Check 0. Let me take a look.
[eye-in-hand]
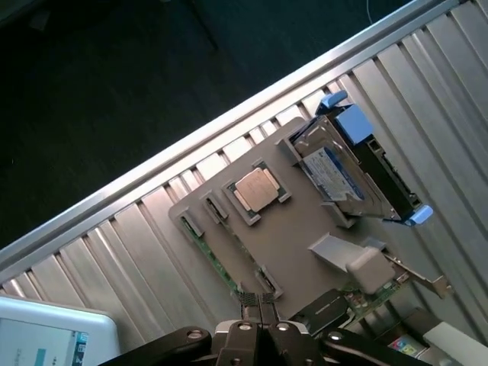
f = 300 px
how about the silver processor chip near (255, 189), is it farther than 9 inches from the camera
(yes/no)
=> Yes
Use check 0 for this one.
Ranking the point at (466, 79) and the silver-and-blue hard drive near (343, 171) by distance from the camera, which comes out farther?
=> point at (466, 79)
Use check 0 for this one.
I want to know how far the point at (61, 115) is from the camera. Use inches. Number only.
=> 48.3
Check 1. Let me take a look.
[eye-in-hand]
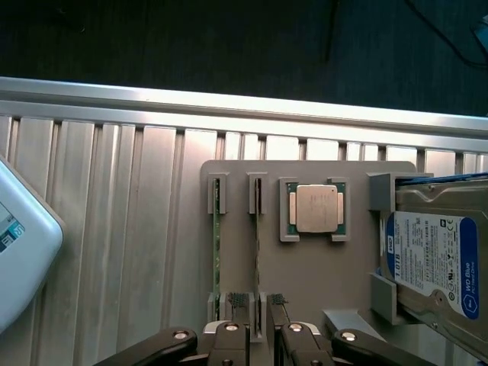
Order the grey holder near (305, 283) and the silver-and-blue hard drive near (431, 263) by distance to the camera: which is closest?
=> silver-and-blue hard drive
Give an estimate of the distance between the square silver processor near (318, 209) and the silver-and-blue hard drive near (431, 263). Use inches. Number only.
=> 3.8
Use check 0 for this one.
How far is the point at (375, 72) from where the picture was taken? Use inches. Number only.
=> 15.6
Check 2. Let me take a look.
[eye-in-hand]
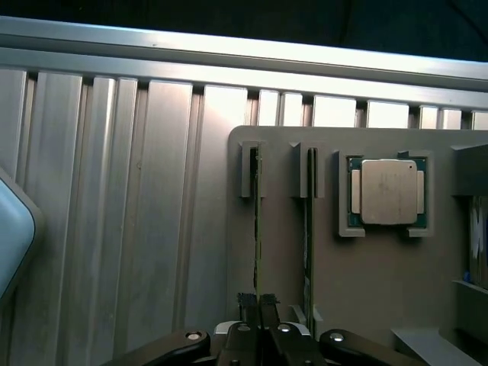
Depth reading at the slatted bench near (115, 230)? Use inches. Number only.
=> 8.3
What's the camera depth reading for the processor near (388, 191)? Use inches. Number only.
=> 7.7
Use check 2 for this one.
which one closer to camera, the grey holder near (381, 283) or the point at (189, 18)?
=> grey holder near (381, 283)
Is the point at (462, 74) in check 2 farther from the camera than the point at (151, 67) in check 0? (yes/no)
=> No
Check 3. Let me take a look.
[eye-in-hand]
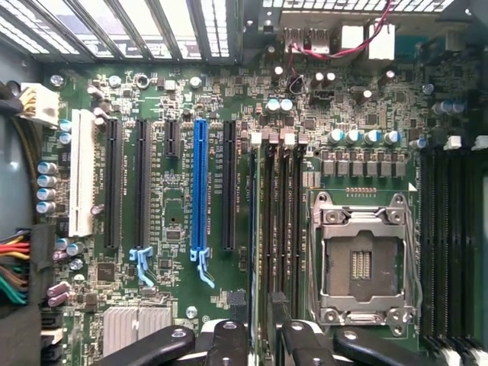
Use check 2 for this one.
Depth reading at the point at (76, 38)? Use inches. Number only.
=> 8.4
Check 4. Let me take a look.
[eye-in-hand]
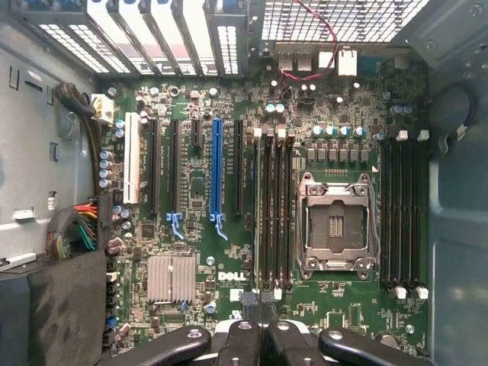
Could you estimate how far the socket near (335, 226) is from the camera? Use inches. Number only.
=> 11.5
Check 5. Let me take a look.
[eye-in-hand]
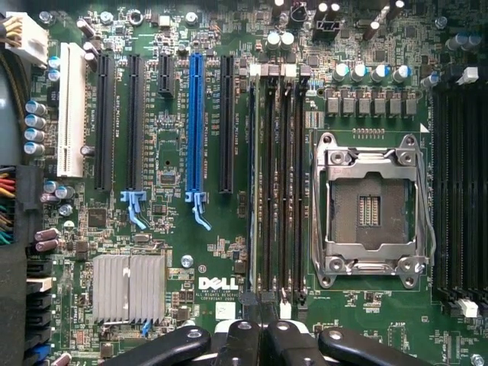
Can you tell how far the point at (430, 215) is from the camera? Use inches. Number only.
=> 7.9
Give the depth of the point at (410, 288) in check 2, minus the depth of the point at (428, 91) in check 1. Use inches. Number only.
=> -39.1
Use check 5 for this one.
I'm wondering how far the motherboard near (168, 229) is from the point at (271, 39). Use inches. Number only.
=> 5.6
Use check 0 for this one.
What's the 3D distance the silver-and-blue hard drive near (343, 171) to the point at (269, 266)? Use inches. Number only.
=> 6.4
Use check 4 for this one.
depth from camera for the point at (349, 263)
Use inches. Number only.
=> 11.3
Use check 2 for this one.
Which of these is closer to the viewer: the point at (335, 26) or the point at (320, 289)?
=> point at (320, 289)
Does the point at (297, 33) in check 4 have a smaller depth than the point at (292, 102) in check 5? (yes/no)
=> No
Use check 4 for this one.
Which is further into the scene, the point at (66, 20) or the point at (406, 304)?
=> point at (406, 304)
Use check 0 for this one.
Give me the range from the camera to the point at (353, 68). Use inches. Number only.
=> 15.6
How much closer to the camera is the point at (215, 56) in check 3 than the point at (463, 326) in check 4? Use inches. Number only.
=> 1.7
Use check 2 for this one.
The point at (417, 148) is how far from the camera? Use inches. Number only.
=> 8.3
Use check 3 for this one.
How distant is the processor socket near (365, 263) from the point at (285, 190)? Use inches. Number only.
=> 3.1
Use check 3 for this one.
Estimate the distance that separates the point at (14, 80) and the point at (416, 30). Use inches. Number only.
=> 10.7
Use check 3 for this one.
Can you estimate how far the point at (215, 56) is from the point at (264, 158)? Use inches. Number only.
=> 3.1
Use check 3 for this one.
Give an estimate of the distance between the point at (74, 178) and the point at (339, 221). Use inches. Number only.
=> 7.3
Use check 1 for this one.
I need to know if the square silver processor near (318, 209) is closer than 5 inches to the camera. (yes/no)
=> No
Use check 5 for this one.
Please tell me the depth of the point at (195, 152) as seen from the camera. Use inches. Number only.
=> 7.7
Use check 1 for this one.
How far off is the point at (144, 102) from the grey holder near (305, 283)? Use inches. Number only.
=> 9.2
